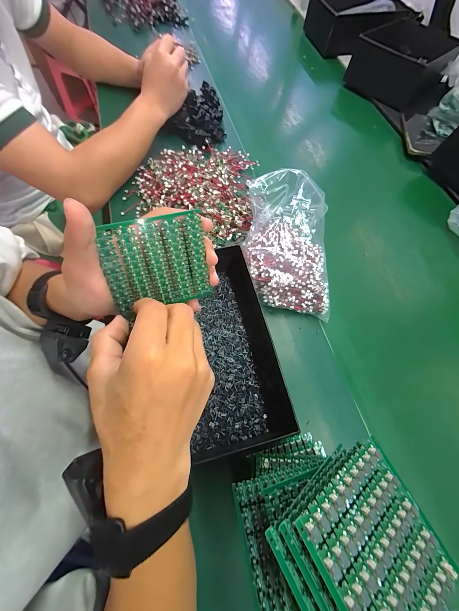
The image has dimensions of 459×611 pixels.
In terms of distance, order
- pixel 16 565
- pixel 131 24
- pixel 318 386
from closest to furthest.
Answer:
pixel 16 565, pixel 318 386, pixel 131 24

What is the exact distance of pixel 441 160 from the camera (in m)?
0.516

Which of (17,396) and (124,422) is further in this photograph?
(17,396)

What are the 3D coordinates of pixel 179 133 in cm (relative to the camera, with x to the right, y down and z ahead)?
(-10.9, -37.3, 52.6)

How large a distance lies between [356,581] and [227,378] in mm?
190

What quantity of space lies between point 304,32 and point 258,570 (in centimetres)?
125.0

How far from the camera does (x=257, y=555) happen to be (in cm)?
18.9

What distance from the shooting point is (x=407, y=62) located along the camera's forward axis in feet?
1.848

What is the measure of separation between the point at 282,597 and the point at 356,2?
51.90 inches

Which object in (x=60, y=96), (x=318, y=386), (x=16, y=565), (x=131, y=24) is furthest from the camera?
(x=60, y=96)

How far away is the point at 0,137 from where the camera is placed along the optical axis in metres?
0.379

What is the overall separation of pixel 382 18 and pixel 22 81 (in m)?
0.921

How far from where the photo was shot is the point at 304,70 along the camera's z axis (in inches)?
28.61

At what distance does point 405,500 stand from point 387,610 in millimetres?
56

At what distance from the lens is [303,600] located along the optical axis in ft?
0.446

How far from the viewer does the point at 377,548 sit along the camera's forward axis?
0.141 metres

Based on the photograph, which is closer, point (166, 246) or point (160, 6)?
point (166, 246)

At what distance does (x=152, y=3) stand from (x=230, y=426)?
1.183 meters

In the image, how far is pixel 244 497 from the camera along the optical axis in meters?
0.203

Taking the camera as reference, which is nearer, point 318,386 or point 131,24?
point 318,386

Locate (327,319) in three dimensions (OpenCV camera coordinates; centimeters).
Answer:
(14.8, 2.1, 36.8)

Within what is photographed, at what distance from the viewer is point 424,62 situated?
1.833 ft

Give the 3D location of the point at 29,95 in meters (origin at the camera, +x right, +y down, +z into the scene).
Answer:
(-0.420, -0.443, 0.512)
